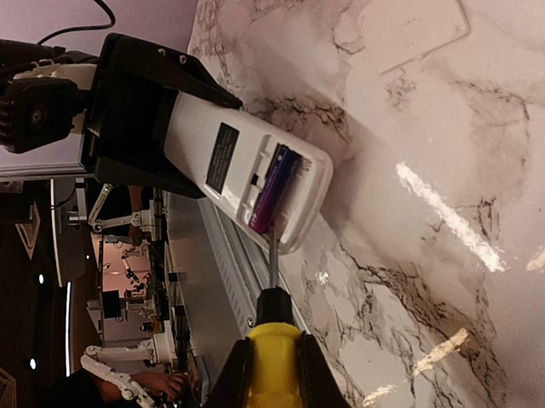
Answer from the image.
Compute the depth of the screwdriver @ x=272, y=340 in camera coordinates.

8.4 centimeters

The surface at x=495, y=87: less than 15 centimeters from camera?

yes

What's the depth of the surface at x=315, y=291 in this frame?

16.8 centimeters

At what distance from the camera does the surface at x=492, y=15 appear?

6.2 centimeters

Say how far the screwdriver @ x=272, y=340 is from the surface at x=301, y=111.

13.5 centimeters

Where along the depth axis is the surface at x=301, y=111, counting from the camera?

17.5 centimeters

